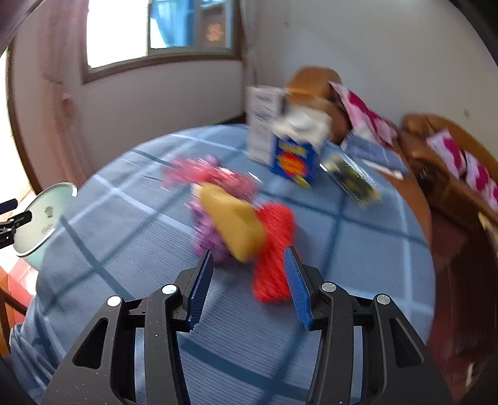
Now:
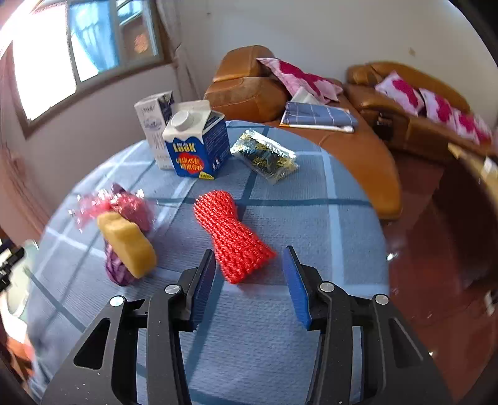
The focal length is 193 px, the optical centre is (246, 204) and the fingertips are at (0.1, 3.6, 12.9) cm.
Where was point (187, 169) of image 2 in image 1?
[283, 169]
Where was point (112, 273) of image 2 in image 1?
[204, 249]
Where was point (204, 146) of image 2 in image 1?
[312, 154]
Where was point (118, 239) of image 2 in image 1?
[235, 214]
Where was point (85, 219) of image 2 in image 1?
[174, 180]
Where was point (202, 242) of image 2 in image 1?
[305, 242]
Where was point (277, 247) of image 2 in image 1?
[365, 263]
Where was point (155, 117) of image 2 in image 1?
[268, 109]
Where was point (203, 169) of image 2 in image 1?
[303, 175]
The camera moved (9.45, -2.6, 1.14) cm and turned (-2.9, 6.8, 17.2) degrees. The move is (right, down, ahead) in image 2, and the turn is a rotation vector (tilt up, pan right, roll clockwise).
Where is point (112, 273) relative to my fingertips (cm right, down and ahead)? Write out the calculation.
In image 1: (204, 249)
Lens distortion: too large to triangulate
Estimated depth ~ 15.5 cm
Right of the camera ~ -14.0 cm
Down from the camera ~ 7.2 cm
From the fingertips = (right, down, depth) - fingertips = (-14.0, 7.2, 15.5) - (0.1, 3.6, 12.9) = (-14.1, 3.6, 2.6) cm
Would closing now pinch that exact spot? no
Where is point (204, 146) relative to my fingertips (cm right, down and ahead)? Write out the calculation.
In image 1: (312, 154)
Lens distortion: too large to triangulate
Estimated depth ~ 24.3 cm
Right of the camera ~ -5.6 cm
Down from the camera ~ -7.6 cm
From the fingertips = (right, down, depth) - fingertips = (-5.6, -7.6, 24.3) - (0.1, 3.6, 12.9) = (-5.7, -11.2, 11.4) cm
Would closing now pinch that exact spot? no
